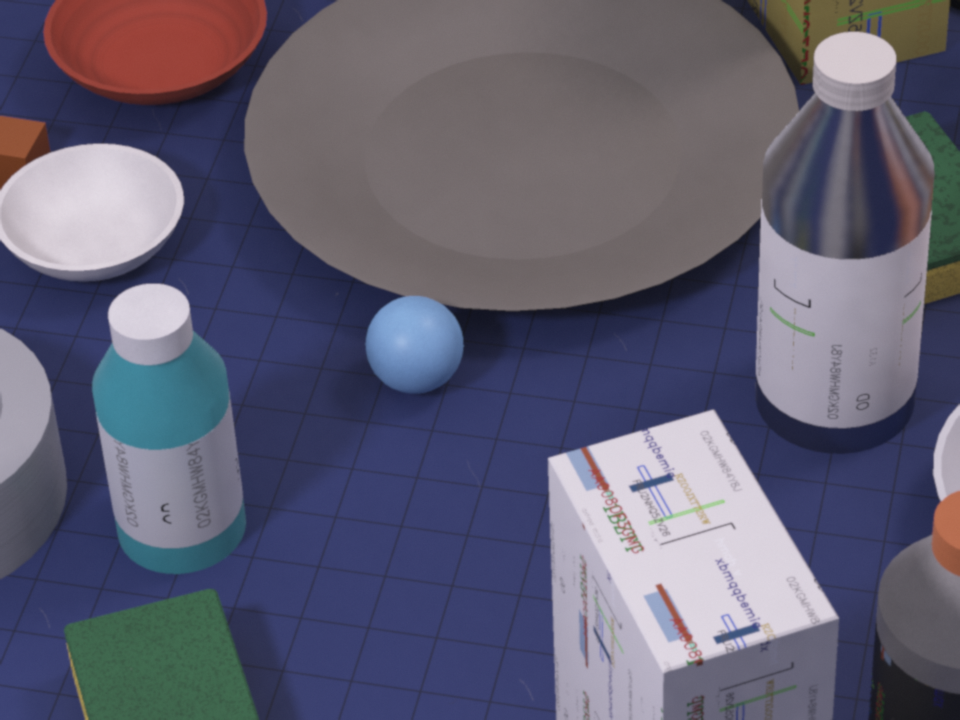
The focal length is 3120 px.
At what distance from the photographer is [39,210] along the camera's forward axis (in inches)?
53.58

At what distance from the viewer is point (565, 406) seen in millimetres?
1276

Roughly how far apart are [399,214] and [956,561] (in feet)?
1.290

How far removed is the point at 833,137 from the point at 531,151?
251 mm

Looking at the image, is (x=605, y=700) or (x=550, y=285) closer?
(x=605, y=700)

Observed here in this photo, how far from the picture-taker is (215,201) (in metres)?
1.374

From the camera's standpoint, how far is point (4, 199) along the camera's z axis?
4.414 ft

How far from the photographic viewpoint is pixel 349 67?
141.8cm

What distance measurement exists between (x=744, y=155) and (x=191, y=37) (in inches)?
10.71

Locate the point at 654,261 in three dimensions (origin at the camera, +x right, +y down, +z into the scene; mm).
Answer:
(73, -41, 1312)

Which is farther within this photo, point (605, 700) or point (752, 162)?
point (752, 162)

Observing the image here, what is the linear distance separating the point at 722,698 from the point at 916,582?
106 millimetres

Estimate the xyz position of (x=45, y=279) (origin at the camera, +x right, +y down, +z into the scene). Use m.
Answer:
(-0.187, -0.035, 1.342)

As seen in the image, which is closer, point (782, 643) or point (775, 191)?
point (782, 643)

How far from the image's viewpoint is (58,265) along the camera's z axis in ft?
4.308

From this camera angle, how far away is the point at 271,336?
1312 mm

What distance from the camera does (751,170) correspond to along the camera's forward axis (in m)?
1.350
